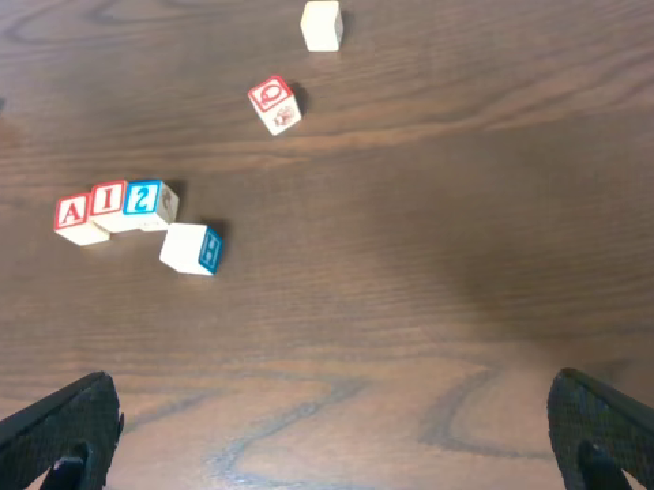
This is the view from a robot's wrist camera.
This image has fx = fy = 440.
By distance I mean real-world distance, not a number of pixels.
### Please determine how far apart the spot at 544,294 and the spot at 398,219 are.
11.0 centimetres

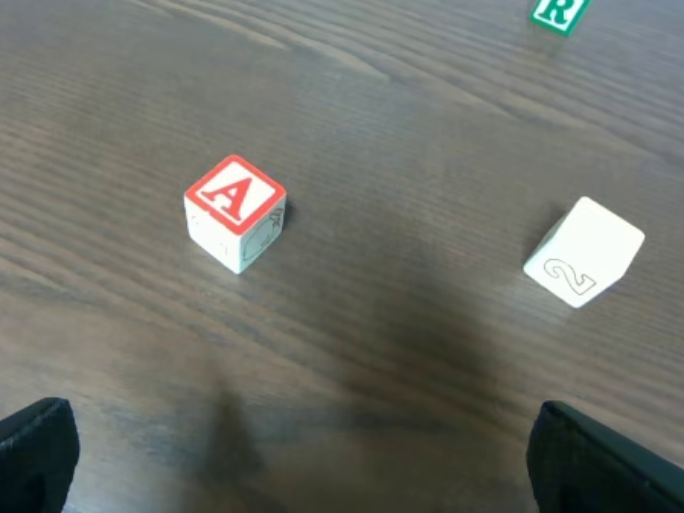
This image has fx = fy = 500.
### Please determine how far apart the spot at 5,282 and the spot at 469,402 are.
19.2 centimetres

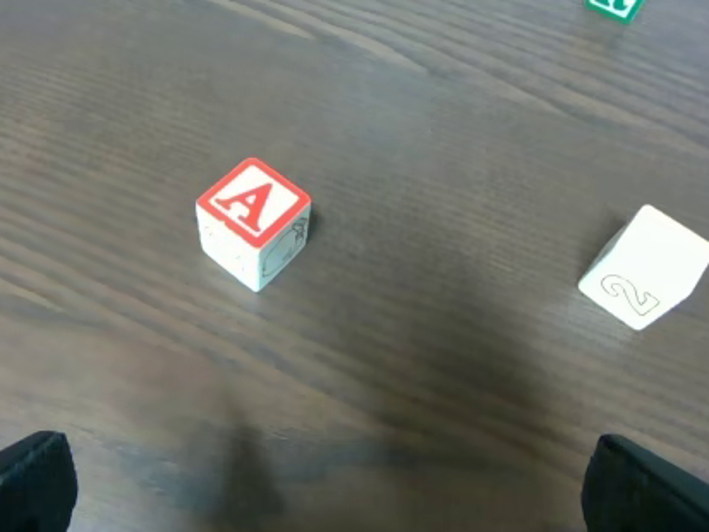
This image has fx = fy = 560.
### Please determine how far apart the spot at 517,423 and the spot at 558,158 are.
13.3 centimetres

